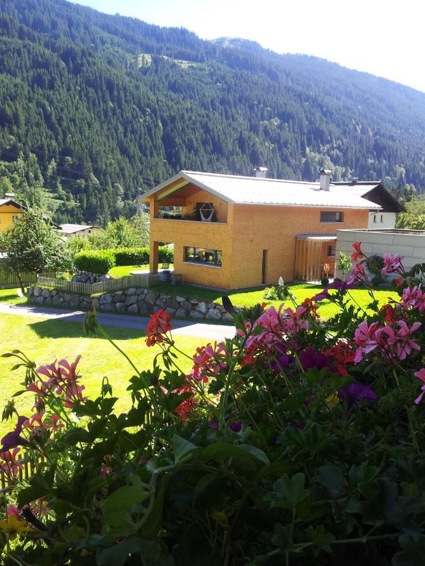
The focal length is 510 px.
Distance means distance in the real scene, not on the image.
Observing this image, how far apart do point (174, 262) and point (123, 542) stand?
834 inches

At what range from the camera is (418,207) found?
4542 centimetres

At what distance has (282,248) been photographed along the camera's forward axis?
21.2m

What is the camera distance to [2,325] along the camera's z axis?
18759 millimetres

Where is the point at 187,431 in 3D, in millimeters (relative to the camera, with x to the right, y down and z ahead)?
(-47, 275, 942)

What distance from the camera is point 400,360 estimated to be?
1206mm

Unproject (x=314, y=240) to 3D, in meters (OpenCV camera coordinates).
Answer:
(4.23, -1.75, 21.16)

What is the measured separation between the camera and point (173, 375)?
114 cm

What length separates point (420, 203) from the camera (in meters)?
46.9

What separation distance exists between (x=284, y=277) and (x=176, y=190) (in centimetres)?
585

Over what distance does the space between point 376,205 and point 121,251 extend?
537 inches

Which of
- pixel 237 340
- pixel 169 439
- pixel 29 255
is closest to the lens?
pixel 169 439

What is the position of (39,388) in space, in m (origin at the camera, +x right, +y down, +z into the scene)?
(-0.41, 0.25, 1.21)

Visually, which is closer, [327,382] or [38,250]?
[327,382]

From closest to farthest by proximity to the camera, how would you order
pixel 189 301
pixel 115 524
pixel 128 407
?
pixel 115 524, pixel 128 407, pixel 189 301

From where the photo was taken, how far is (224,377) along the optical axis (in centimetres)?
124

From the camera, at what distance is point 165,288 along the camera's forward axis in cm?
2061

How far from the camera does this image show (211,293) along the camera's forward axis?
1939 centimetres

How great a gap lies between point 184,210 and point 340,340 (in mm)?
20535

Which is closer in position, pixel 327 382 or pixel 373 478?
pixel 373 478

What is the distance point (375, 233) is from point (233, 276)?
5.36 meters

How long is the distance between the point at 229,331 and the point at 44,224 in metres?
15.1

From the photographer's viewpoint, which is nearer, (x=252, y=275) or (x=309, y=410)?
(x=309, y=410)
